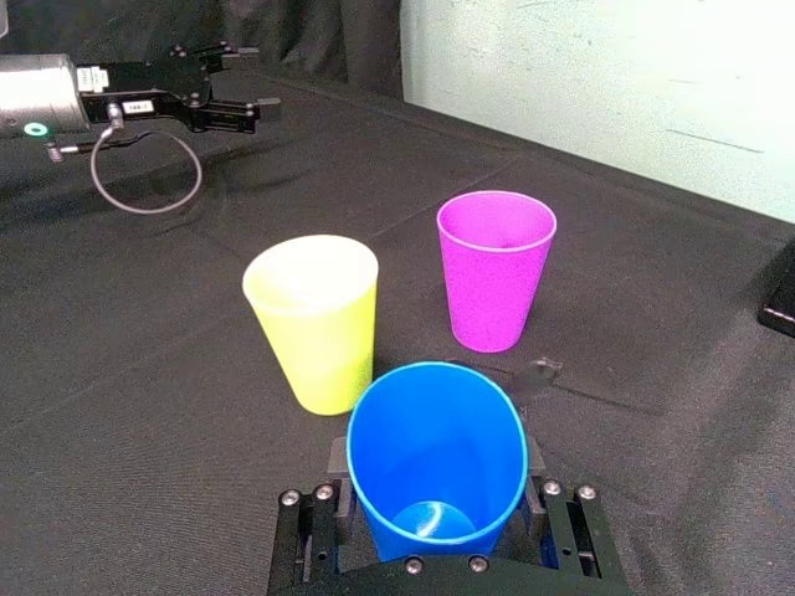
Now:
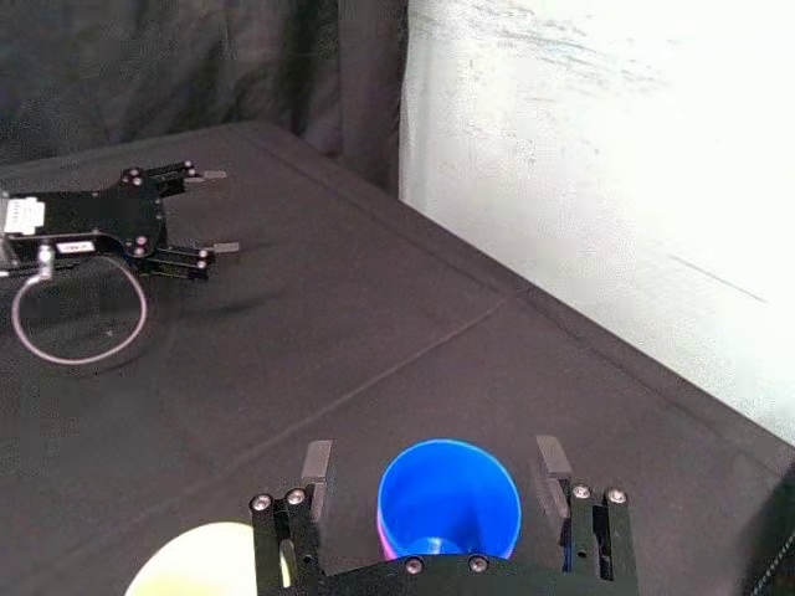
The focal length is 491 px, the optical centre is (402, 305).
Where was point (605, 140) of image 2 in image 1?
[597, 30]
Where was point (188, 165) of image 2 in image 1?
[223, 44]
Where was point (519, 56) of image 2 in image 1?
out of view
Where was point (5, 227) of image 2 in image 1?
[78, 88]
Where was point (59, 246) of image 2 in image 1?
[124, 105]
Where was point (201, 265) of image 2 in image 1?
[249, 113]
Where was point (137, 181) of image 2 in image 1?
[182, 54]
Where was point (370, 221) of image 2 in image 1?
[385, 118]
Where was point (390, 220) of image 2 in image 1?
[404, 116]
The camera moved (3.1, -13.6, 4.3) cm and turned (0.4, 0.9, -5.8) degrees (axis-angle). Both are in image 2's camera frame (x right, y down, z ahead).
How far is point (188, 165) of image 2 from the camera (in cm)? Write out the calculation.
Same point in image 1: (223, 44)
Lens distortion: small
Without the rotation = (223, 44) rotated by (-0.4, -0.9, 5.8) degrees = (242, 30)
Disparity in y = 30 - 165 = -135 px
Pixels from centre = 30 - 305 = -275 px
Depth = (focal length * move down - pixels from centre * move ahead) / disparity = (491 * (-13.6) - (-275) * 4.3) / (-135) = (-6677.6 - (-1182.5)) / (-135) = -5495.1 / (-135) = 40.7 cm
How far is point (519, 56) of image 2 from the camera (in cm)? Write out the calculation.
Same point in image 1: out of view, so can't triangulate
Depth by eye ~ 71.8 cm
